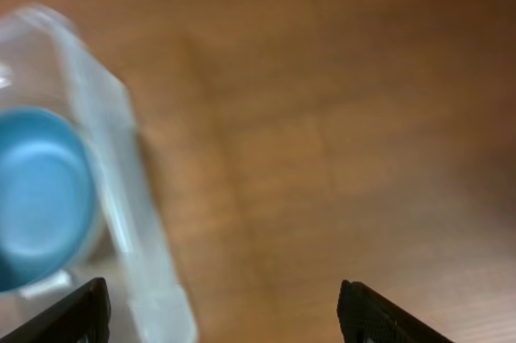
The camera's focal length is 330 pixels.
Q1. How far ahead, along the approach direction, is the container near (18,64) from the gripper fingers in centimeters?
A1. 26.6

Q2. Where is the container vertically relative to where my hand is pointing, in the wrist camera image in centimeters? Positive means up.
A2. +3.7

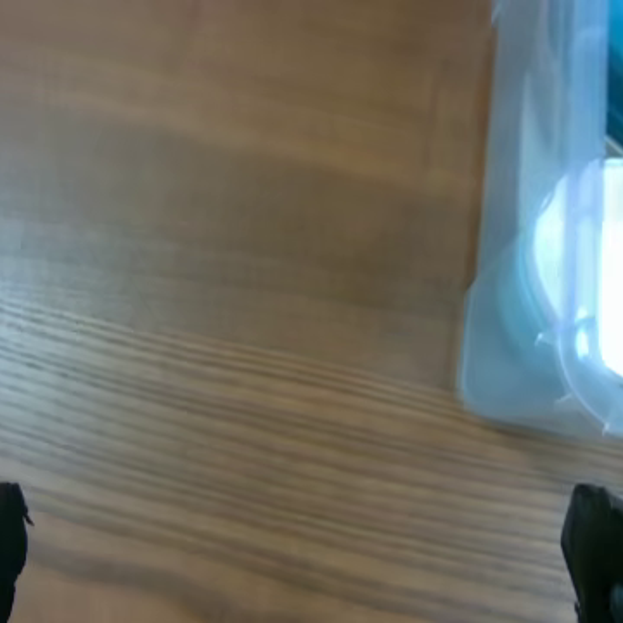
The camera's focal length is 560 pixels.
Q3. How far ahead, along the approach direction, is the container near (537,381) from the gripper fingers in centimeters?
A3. 16.1

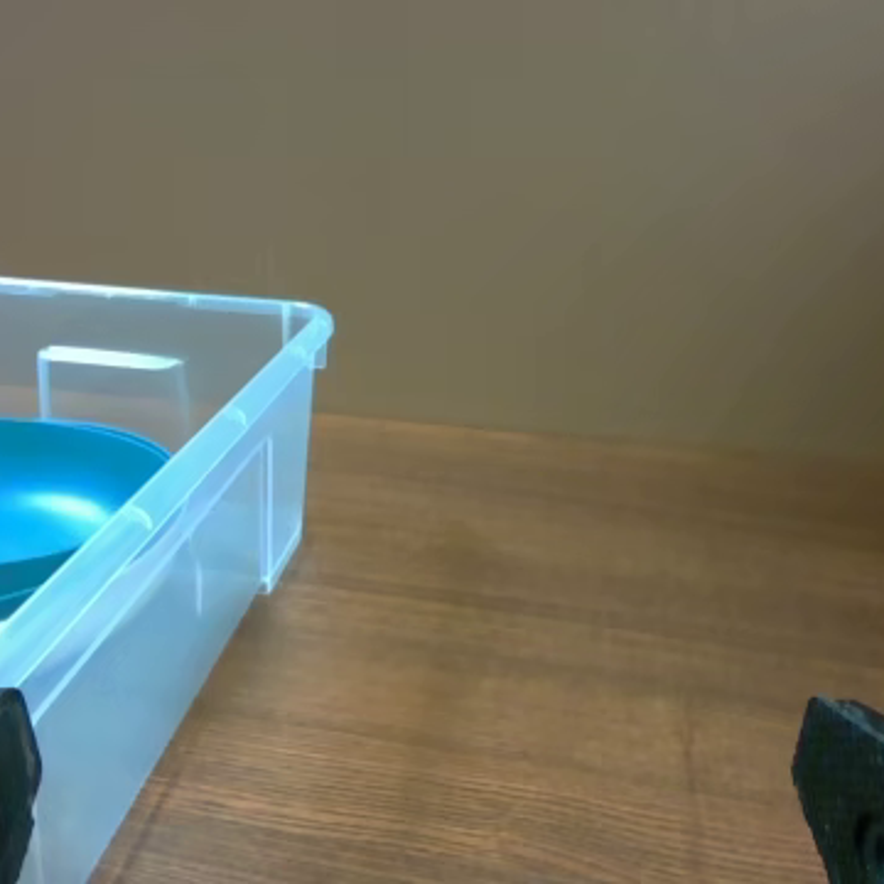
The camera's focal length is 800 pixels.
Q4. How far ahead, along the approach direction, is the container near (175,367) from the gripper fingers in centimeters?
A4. 36.3

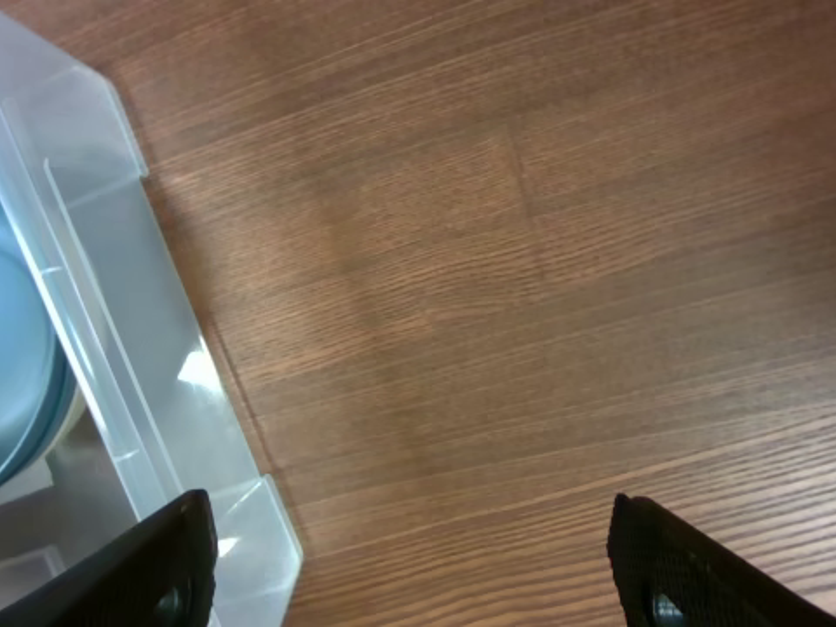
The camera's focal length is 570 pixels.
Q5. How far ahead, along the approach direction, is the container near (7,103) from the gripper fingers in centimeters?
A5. 16.4

